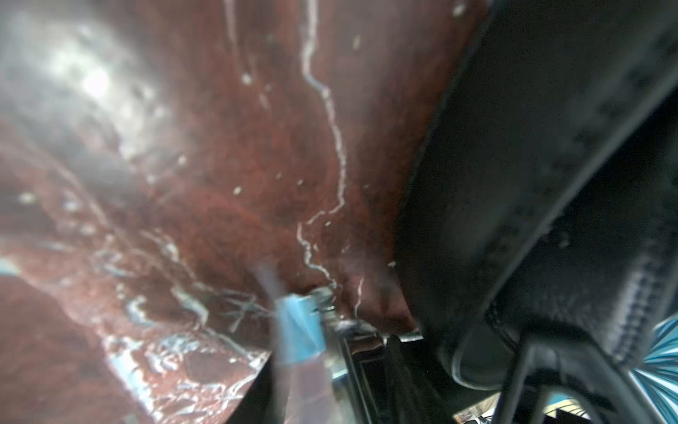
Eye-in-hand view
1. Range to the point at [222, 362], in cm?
8.9
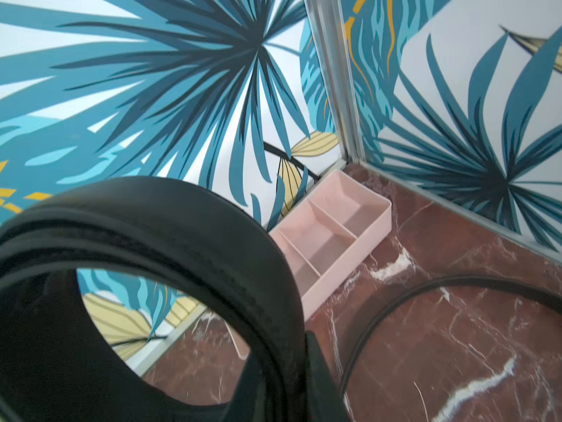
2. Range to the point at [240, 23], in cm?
30.7
